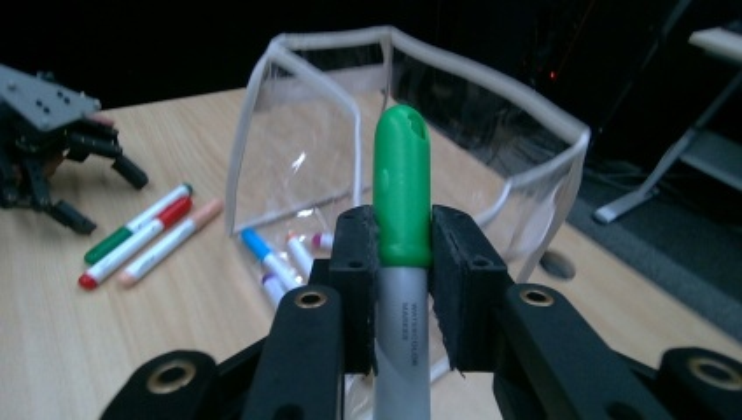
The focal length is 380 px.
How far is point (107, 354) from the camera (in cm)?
30.5
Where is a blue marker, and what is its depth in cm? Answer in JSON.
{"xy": [273, 263], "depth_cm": 37.8}
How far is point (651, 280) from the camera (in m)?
1.409
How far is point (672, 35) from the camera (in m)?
1.618
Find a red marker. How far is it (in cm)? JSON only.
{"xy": [98, 272], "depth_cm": 34.3}
